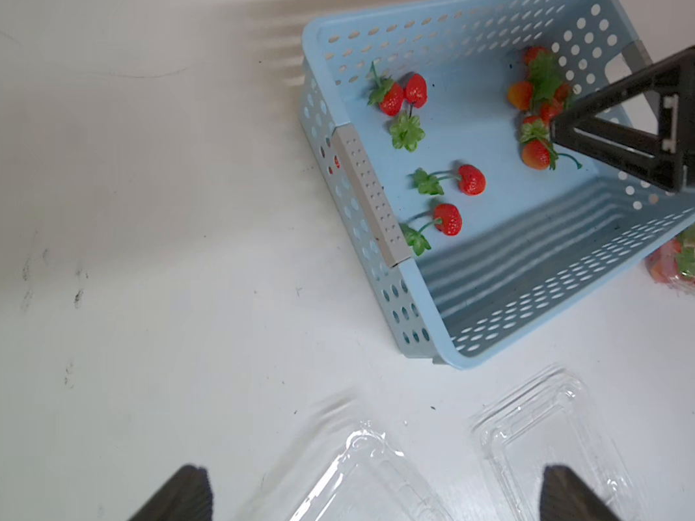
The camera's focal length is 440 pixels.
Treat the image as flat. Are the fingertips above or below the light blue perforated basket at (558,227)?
below
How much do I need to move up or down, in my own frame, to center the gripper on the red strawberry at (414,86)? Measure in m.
up by 0.032
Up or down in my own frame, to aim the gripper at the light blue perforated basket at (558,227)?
down
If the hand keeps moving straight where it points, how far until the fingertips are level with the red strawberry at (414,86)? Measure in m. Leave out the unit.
0.304
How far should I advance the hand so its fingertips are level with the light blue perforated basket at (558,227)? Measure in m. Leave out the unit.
0.290
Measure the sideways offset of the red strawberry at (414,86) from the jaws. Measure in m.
right by 0.031
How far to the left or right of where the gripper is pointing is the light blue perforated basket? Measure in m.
right by 0.162
